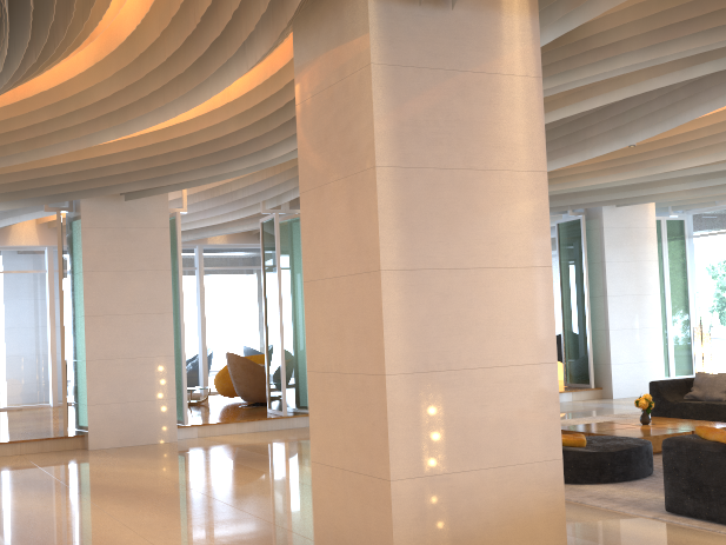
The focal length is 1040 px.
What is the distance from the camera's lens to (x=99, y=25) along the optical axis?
8589 millimetres

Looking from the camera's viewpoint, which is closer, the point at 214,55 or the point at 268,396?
the point at 214,55

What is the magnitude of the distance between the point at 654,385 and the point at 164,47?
28.5ft

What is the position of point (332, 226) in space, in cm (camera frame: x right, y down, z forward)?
(-20, -30, 688)

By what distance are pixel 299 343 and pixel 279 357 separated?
1.48ft

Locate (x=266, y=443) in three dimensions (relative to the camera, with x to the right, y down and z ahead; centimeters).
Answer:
(-132, 235, 1450)

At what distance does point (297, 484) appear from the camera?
1050 centimetres

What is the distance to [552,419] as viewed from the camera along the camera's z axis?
21.9ft

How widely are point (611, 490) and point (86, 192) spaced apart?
8859 mm

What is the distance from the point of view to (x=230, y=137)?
475 inches

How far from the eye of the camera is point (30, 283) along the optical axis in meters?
22.1

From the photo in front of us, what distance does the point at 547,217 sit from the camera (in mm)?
6770

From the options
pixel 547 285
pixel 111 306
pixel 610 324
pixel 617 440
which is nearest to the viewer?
pixel 547 285

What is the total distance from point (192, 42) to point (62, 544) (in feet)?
13.1

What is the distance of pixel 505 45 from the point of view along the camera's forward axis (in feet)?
22.0

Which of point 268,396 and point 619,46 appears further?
point 268,396

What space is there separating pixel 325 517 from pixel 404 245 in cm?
204

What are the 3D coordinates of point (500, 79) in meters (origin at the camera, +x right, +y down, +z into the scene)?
(0.89, -1.24, 6.69)

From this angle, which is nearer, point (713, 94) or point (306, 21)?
point (306, 21)

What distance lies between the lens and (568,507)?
8.34m

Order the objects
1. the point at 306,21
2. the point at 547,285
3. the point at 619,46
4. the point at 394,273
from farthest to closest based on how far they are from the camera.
1. the point at 619,46
2. the point at 306,21
3. the point at 547,285
4. the point at 394,273

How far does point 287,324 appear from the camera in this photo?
17232 mm

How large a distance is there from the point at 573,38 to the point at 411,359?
3452mm
